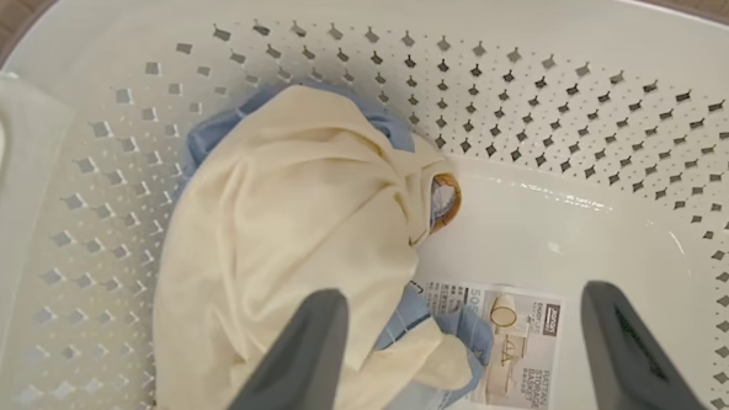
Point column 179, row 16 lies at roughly 20.1 cm from the camera.
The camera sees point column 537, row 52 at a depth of 20.4 cm.
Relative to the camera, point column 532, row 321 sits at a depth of 27.6 cm.
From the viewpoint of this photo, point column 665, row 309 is 26.6 cm away.
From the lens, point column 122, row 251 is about 23.2 cm away.
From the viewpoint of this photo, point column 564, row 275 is 27.8 cm away.
